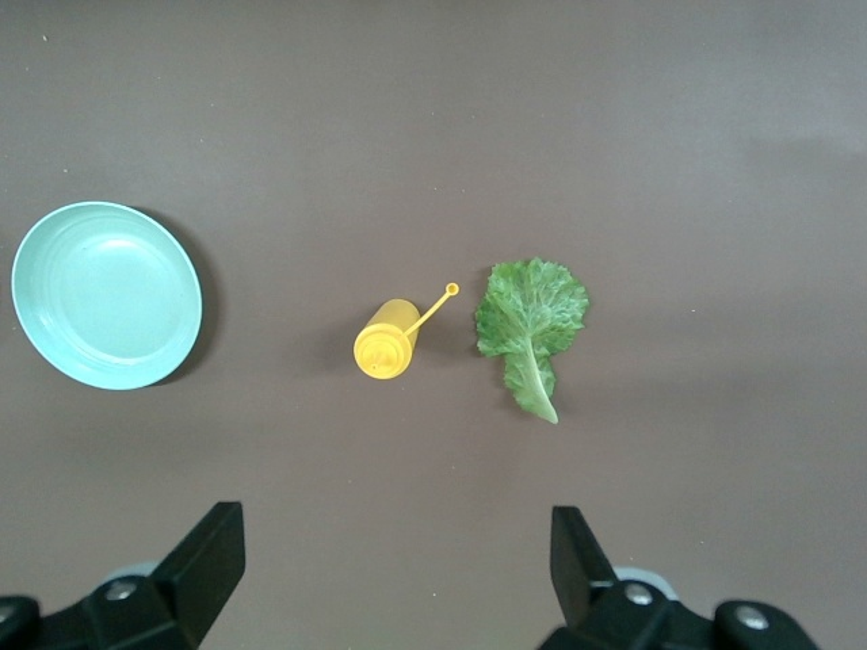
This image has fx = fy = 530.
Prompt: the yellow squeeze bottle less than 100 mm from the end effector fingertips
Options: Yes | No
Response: No

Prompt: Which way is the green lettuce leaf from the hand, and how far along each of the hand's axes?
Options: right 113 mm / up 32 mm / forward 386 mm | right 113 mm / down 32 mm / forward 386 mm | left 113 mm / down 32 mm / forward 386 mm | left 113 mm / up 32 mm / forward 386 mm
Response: right 113 mm / up 32 mm / forward 386 mm

